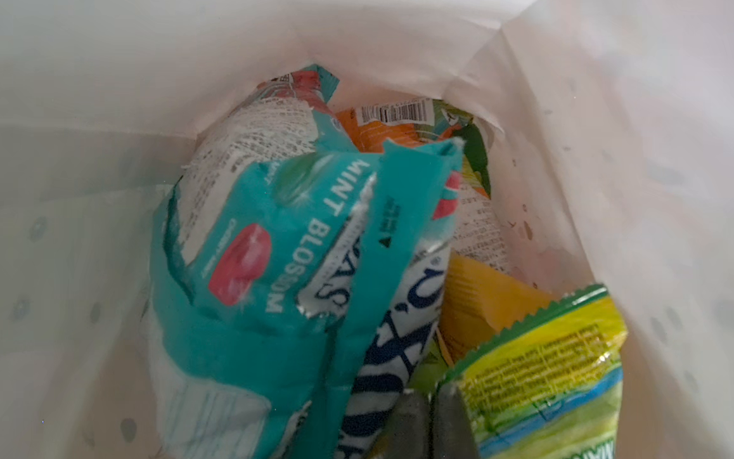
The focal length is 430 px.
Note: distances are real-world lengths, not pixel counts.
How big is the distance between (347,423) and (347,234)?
4.3 cm

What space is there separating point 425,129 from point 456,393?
0.347ft

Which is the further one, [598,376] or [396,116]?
[396,116]

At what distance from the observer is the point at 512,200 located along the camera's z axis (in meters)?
0.171

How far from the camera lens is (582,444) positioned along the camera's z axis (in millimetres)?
95

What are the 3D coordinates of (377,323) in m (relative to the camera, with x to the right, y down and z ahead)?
(0.003, 0.018, 0.094)

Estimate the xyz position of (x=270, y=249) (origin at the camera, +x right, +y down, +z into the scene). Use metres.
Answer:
(-0.019, 0.003, 0.090)

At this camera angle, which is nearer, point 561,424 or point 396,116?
point 561,424

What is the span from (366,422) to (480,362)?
0.029 metres

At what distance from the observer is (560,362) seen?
0.096m

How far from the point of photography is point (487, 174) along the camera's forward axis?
185 millimetres

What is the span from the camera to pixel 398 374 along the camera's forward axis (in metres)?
0.103

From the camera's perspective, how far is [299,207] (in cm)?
8.7

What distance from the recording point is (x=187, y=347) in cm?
10.2

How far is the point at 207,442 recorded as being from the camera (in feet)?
0.339

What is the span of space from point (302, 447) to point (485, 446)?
4.0 centimetres
